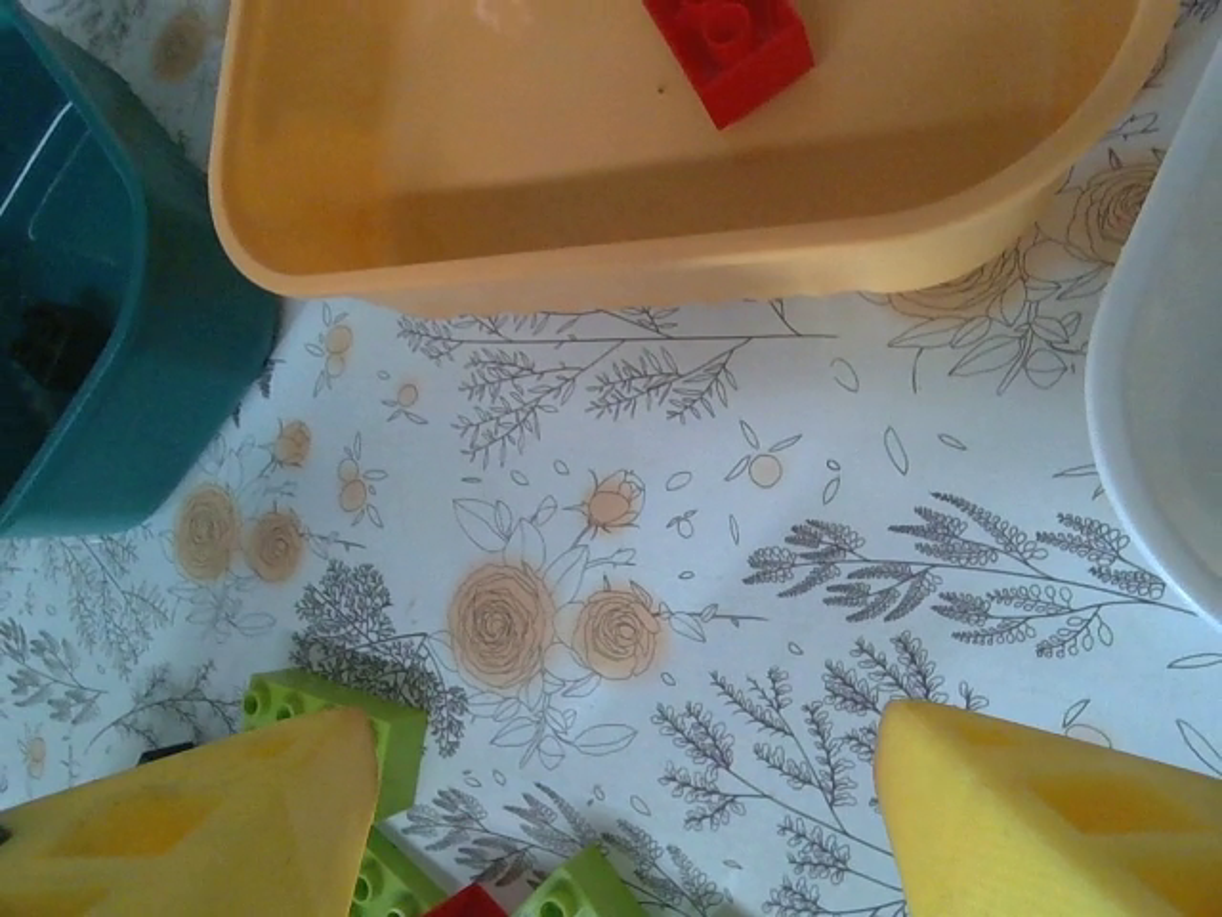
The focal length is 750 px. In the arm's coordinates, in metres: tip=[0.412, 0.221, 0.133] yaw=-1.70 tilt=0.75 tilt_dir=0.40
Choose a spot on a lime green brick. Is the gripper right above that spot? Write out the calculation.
Lime green brick: pixel (277, 696)
Going straight down, the gripper lands at: (812, 666)
Offset right in the picture: about -0.175 m
Offset up in the picture: about -0.012 m
Picture right, in the arm's axes = (cos(yaw), sin(yaw)) = (cos(-1.70), sin(-1.70)) = (-0.129, -0.992)
Picture up, in the arm's axes = (-sin(yaw), cos(yaw)) = (0.992, -0.129)
Move = offset right * picture right + offset up * picture up = -0.175 * (-0.129, -0.992) + (-0.012) * (0.992, -0.129) = (0.011, 0.175) m
New position = tip + move = (0.412, 0.221) + (0.011, 0.175) = (0.423, 0.396) m
Length of the move = sqrt(0.011^2 + 0.175^2) = 0.175 m
Lined up (within 0.02 m)? 0.175 >= 0.02, so no
